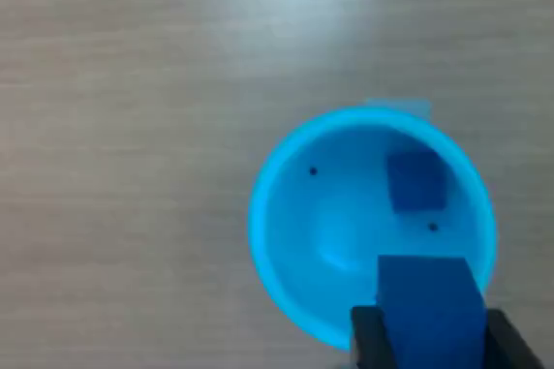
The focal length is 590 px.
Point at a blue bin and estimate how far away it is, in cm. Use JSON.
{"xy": [332, 204], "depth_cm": 31.3}
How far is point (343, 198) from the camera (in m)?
0.31
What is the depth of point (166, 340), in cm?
33.8
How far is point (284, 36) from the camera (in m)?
0.31
